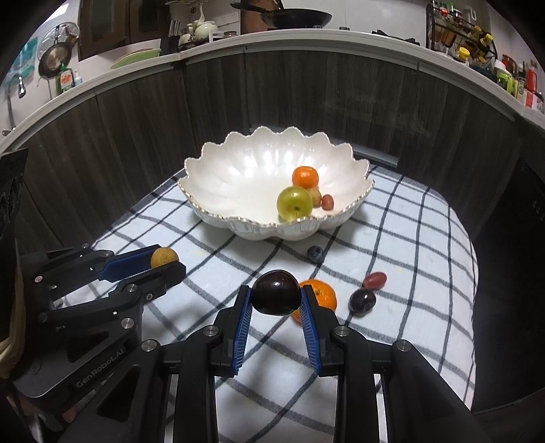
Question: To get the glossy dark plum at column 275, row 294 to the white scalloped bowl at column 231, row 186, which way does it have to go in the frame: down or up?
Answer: up

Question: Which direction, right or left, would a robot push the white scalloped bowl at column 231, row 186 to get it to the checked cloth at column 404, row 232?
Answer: right

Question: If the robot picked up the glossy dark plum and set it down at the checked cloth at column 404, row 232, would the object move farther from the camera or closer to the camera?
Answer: farther

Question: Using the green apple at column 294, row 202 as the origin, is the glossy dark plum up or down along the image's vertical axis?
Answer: down

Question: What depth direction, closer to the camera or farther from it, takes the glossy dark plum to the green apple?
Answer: farther

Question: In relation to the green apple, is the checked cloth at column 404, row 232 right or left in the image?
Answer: right

